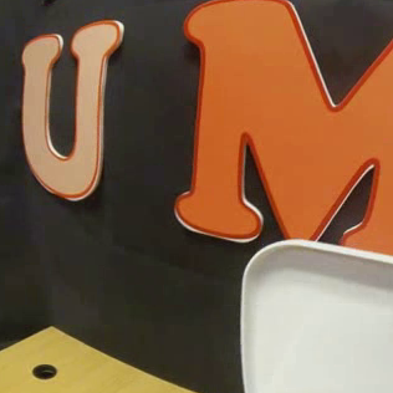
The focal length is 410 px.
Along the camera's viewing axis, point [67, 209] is 63.0 cm out.
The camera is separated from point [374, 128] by 30.9 cm.
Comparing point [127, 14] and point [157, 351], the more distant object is point [157, 351].
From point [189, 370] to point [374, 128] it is 51.1 cm.
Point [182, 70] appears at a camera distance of 41.7 cm.
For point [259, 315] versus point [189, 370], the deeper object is point [189, 370].
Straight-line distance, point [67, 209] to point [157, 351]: 29.7 cm.
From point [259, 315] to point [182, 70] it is 30.9 cm.
